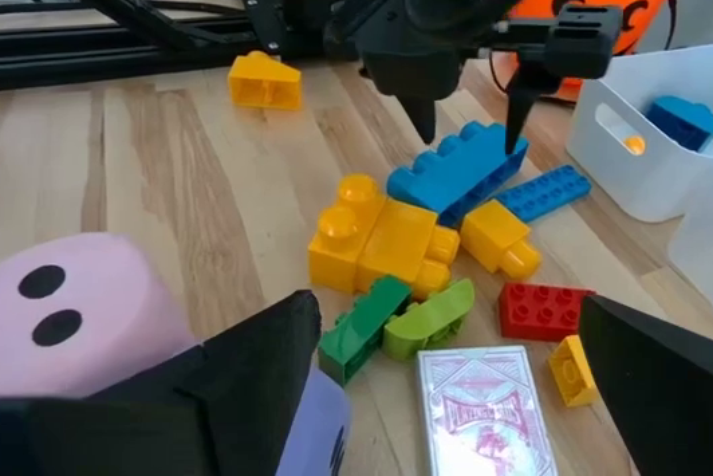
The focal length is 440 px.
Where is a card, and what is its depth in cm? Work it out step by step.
Location: (483, 388)
Edges: (422, 417), (540, 409)
Size in the image = sqrt((540 - 422)^2 + (417 - 409)^2) = 118 px
Real size ≈ 6.6 cm
Distance = focal length * real size / size in the image = 440 * 6.6 / 118 = 24.6 cm
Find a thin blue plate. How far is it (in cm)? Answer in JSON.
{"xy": [536, 195], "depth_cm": 36.7}
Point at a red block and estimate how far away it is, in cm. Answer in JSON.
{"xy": [543, 309], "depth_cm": 28.2}
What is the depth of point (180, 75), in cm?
43.8
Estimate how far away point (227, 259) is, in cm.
30.4
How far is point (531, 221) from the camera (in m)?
0.361
